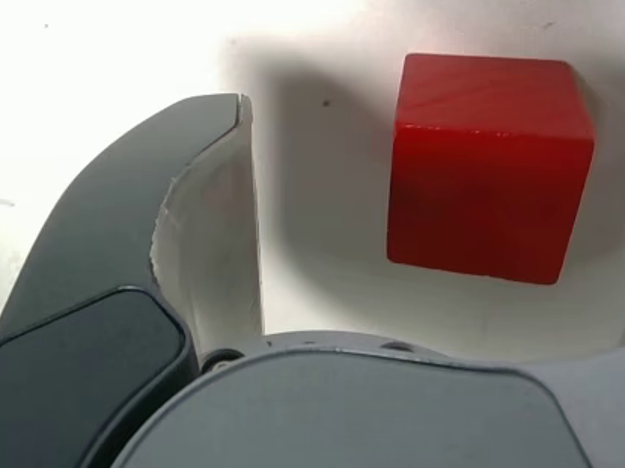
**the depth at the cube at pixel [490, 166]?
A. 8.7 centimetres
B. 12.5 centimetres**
B

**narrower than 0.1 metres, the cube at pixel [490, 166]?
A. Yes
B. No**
A

